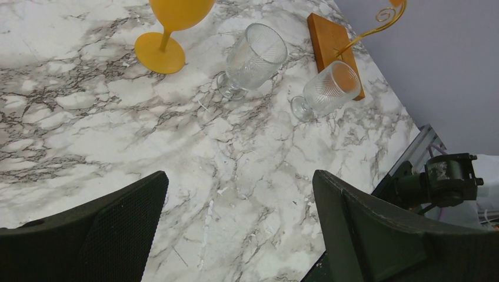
(1) Do you need to move left to be aligned with the goblet at (179, 14)? Return JSON.
Solution: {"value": true}
(2) Do you need to move left to be aligned with the marble? Return JSON.
Solution: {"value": true}
(3) From the tips of the fingers, how far forward along the approach axis is the goblet at (179, 14) (meters)? Round it. Return JSON.
Solution: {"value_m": 0.21}
